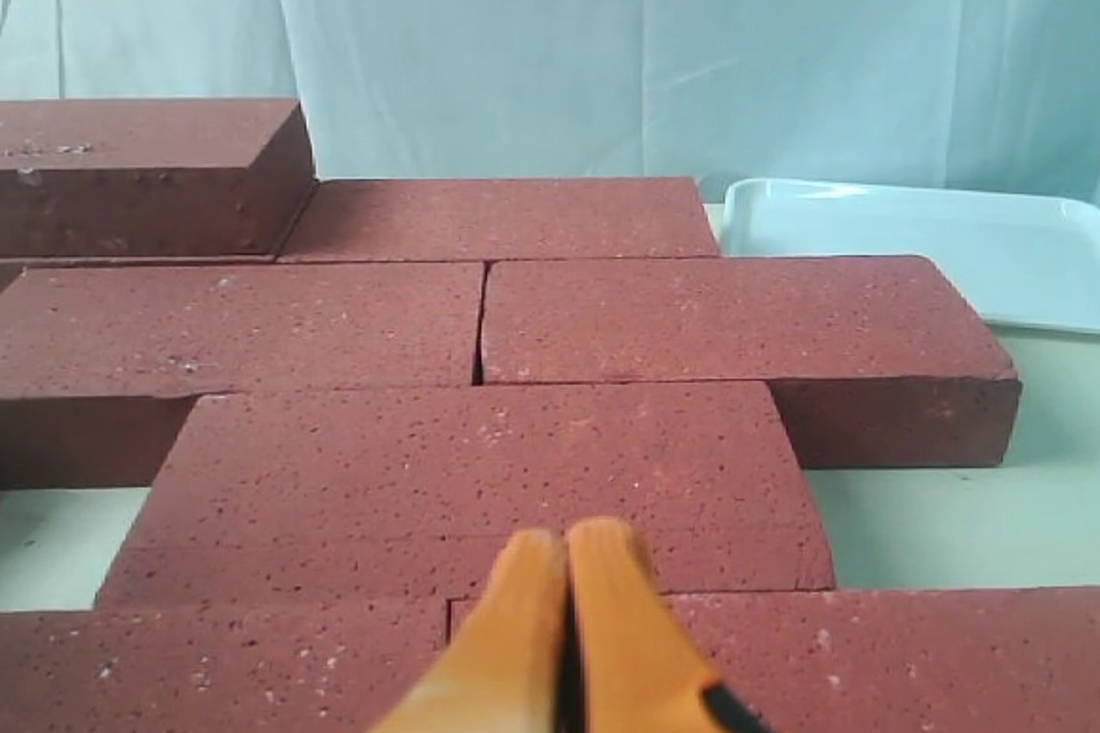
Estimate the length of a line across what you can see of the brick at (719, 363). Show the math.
Real span ≈ 23.2 cm
Endpoints: (484, 366), (1009, 360)
Span in the image = √((1009 − 484)² + (366 − 360)²) = 525 px
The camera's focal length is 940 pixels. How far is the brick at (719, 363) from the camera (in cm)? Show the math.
Depth = focal length × real span / span in the image = 940 × 23.2 / 525 = 41.5 cm
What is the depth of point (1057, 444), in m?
0.45
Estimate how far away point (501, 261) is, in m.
0.49
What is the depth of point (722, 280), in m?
0.48
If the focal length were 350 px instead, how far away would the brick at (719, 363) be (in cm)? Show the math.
Depth = focal length × real span / span in the image = 350 × 23.2 / 525 = 15.5 cm
